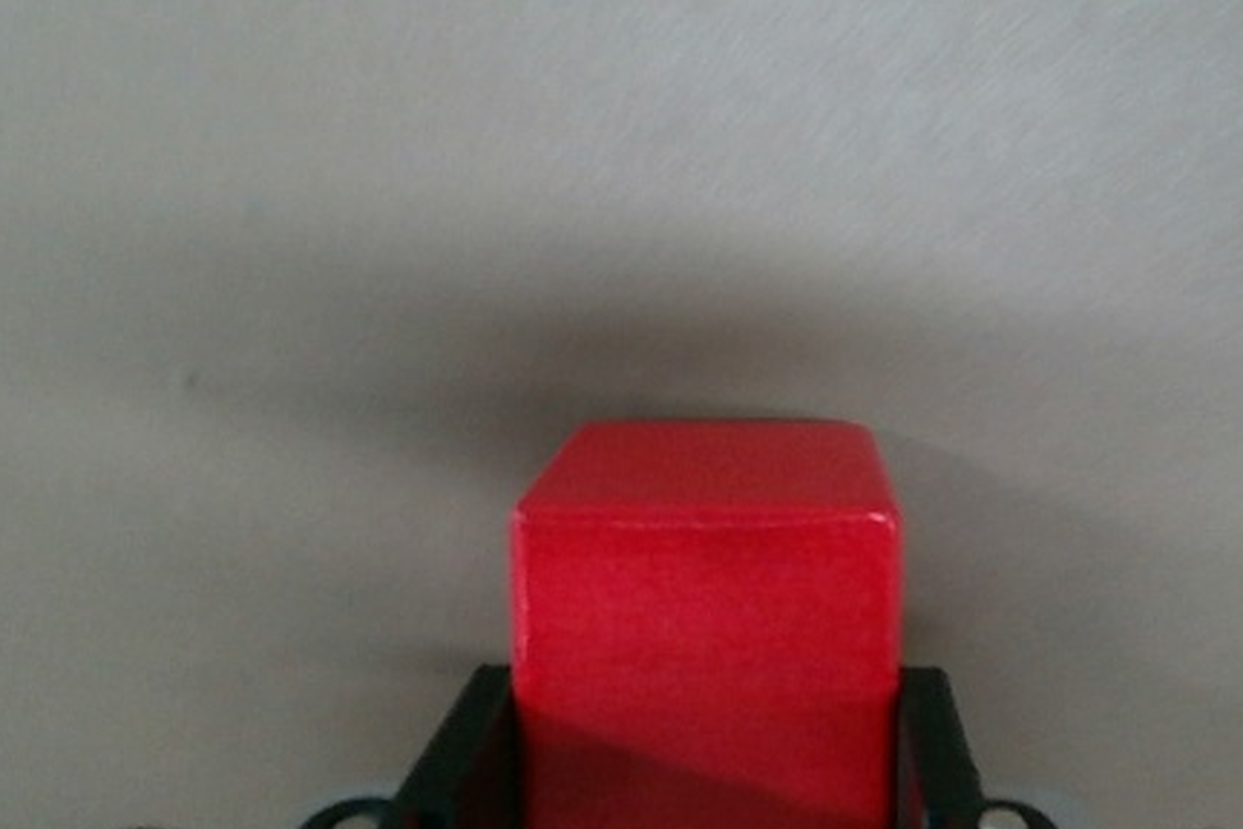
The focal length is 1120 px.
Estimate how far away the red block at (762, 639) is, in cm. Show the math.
Actual size ≈ 4.9 cm
Edges: (516, 639), (899, 639)
Size in pixels = 899 - 516 = 383 px
Depth = focal length · actual size / size in pixels = 1120 · 4.9 / 383 = 14.3 cm
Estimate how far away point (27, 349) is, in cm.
17.6
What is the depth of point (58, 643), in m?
0.183
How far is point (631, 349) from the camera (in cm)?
17.8
